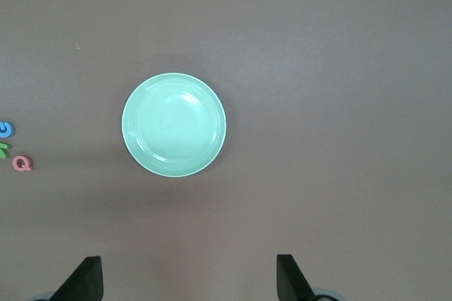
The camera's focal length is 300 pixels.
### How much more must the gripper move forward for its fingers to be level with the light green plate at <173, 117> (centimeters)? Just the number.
42.6

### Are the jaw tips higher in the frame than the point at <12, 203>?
no

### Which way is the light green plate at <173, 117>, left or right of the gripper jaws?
left

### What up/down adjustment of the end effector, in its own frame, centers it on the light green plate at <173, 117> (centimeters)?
up: 8.0

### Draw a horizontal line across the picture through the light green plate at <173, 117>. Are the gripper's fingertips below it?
yes

